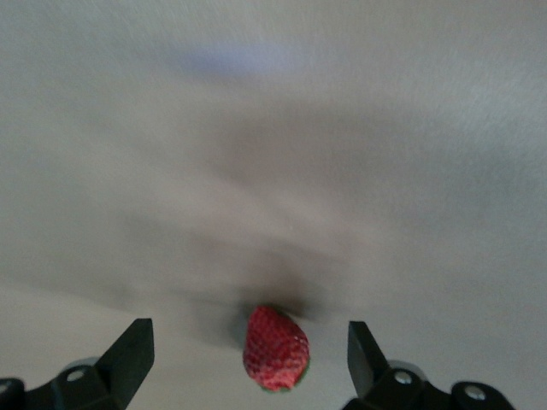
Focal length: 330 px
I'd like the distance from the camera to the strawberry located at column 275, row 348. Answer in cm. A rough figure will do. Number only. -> 15
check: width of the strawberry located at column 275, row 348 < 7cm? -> Yep
